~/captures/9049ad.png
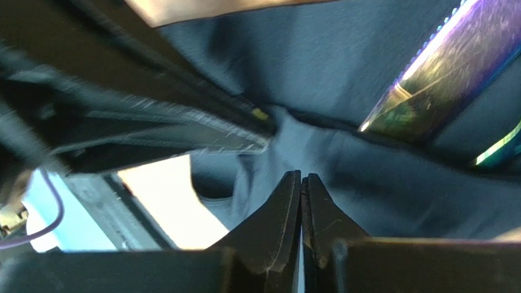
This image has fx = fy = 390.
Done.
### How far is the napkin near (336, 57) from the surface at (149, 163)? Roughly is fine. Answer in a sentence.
The direct distance between the napkin near (336, 57) and the surface at (149, 163) works out to 9 cm.

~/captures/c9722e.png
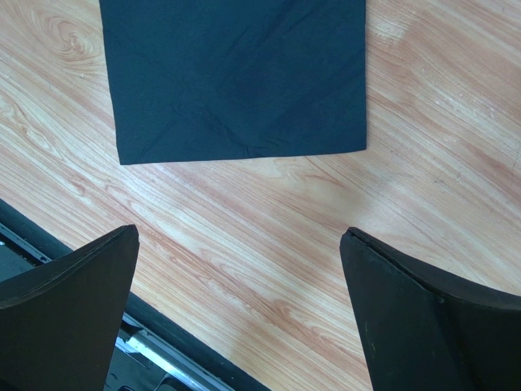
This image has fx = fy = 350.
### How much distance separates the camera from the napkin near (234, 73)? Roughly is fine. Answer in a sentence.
The depth at the napkin near (234, 73) is 26 cm.

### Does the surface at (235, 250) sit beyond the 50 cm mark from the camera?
no

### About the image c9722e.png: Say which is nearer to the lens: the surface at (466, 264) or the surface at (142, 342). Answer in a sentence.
Of the surface at (466, 264) and the surface at (142, 342), the shallower in depth is the surface at (466, 264).

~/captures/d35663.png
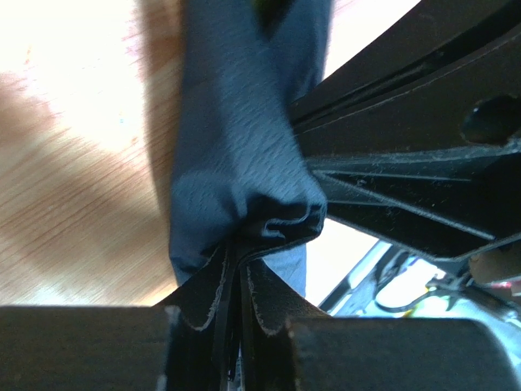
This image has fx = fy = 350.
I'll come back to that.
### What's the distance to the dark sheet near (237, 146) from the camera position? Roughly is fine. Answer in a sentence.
The dark sheet near (237, 146) has a depth from the camera of 10 cm.

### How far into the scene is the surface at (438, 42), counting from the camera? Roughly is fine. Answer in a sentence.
The depth at the surface at (438, 42) is 7 cm.

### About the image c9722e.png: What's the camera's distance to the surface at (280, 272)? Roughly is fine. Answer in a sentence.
The distance from the camera to the surface at (280, 272) comes out to 29 cm.

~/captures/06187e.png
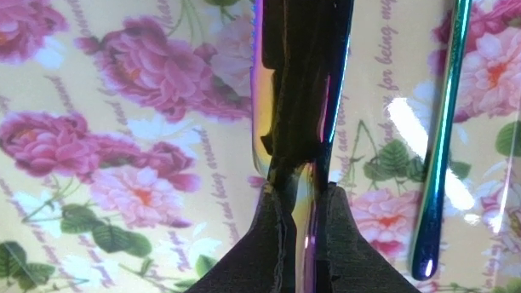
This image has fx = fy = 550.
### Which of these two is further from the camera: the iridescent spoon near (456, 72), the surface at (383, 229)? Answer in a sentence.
For the iridescent spoon near (456, 72) versus the surface at (383, 229), the deeper object is the surface at (383, 229).

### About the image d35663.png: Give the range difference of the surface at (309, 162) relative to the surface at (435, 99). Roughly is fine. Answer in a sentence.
How much farther the surface at (309, 162) is than the surface at (435, 99) from the camera: 3 cm.

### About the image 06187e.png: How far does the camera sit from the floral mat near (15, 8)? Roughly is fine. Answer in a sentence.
The depth of the floral mat near (15, 8) is 15 cm.

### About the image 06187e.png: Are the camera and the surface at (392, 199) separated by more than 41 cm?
no

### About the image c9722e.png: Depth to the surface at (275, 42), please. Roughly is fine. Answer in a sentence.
The range from the camera to the surface at (275, 42) is 25 cm.

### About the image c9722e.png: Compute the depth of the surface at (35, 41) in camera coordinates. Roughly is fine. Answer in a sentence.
The surface at (35, 41) appears at a camera distance of 28 cm.

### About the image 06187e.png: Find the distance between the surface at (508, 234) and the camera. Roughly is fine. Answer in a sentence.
From the lens, the surface at (508, 234) is about 21 cm away.

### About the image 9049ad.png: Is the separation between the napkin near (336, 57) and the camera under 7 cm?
no

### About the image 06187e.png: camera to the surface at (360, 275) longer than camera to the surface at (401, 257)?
no

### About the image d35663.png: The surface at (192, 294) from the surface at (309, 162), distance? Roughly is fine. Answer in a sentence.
distance from the surface at (192, 294) to the surface at (309, 162) is roughly 5 cm

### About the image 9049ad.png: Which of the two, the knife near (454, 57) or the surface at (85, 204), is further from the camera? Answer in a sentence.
Out of the knife near (454, 57) and the surface at (85, 204), the one further from the camera is the surface at (85, 204).

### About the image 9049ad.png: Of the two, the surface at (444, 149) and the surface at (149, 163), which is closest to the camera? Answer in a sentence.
Between the surface at (444, 149) and the surface at (149, 163), the one more in the foreground is the surface at (444, 149).

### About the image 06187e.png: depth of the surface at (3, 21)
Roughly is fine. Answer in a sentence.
The surface at (3, 21) lies at roughly 16 cm from the camera.

